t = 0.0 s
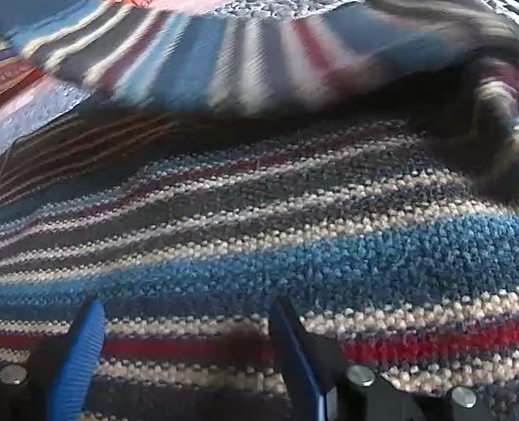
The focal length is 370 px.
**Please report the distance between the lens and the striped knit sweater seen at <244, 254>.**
about 16.2cm

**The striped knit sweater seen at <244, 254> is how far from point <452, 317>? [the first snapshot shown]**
about 9.1cm

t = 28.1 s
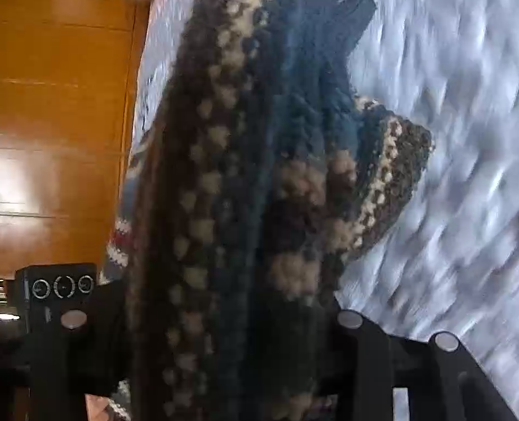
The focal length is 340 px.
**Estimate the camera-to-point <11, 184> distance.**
about 155.1cm

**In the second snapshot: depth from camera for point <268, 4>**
about 6.9cm

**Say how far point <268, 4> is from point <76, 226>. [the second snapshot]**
about 202.2cm

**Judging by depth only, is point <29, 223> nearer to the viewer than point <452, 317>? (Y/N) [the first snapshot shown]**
N

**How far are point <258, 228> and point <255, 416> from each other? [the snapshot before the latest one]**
about 8.2cm

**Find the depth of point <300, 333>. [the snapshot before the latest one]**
about 9.7cm

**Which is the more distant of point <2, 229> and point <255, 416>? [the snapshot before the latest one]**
point <2, 229>

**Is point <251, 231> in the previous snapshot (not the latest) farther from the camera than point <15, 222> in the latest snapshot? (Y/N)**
N

